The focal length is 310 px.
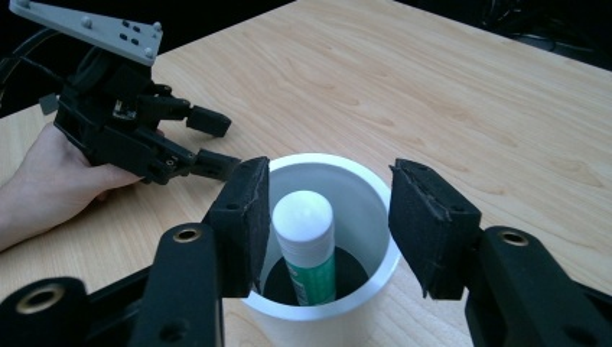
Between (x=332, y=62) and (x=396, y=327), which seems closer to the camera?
(x=396, y=327)

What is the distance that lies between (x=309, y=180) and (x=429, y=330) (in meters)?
0.12

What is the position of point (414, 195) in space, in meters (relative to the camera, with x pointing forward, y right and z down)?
(0.086, 0.030, 0.006)

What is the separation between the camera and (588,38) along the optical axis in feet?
4.67

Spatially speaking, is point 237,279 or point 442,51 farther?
point 442,51

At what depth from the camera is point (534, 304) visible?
0.170 feet

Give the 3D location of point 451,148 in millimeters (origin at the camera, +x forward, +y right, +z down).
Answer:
(291, 136, -23)

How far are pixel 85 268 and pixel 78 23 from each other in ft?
0.58

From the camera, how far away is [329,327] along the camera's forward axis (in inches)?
4.80

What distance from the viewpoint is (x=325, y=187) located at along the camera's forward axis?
0.17m

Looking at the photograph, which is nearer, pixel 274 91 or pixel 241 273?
pixel 241 273

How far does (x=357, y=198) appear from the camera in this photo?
167mm

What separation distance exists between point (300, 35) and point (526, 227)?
1.256 ft

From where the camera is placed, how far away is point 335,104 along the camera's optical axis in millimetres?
351

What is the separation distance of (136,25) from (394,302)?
26.3 cm

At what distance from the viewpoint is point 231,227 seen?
0.240 ft

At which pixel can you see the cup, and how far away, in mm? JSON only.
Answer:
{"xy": [376, 217], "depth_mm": 160}

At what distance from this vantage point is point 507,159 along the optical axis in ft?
0.91

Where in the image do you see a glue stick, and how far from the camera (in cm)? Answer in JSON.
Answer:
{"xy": [309, 245], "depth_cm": 12.6}
